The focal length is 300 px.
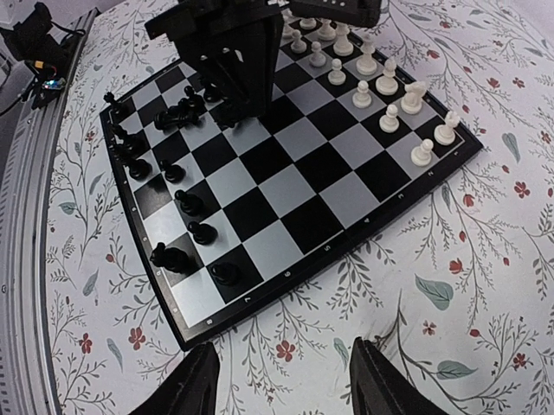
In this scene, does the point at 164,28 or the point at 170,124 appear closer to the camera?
the point at 164,28

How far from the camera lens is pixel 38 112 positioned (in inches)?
14.26

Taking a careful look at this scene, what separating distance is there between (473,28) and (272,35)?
0.940 ft

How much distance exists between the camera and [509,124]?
0.22 m

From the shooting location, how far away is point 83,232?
0.836ft

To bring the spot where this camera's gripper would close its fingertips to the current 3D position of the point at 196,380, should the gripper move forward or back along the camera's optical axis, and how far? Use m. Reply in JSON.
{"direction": "back", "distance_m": 0.019}

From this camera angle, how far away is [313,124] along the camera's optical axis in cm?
23.1

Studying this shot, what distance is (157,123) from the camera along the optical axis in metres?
0.24

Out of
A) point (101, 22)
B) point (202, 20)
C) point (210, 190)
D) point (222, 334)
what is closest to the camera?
point (202, 20)

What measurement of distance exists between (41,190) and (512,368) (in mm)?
514

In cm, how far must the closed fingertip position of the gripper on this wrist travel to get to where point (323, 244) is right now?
10.9

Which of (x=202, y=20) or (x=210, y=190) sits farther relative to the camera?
(x=210, y=190)

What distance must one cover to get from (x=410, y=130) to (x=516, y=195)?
0.11 metres

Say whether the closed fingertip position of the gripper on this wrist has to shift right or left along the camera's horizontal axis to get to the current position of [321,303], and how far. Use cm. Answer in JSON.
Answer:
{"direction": "right", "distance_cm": 2.9}

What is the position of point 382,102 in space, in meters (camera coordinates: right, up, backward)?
(0.088, 0.087, -0.229)

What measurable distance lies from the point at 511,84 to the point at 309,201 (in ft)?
0.89

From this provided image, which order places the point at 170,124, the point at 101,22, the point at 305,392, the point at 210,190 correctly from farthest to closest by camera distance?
1. the point at 101,22
2. the point at 170,124
3. the point at 210,190
4. the point at 305,392

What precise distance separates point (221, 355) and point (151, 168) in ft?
0.55

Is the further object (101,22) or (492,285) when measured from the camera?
(101,22)

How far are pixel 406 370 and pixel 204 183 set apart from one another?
205mm

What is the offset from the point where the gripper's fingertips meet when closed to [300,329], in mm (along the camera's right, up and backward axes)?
(14, -34, -99)

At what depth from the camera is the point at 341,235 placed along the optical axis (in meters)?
0.20

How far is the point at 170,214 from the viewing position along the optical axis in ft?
0.73

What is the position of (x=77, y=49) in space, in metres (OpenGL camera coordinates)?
(-0.379, 0.294, -0.413)

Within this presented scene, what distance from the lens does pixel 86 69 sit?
0.37 metres

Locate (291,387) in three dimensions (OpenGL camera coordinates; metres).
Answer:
(0.009, -0.126, -0.178)

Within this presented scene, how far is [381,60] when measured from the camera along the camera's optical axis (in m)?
0.25
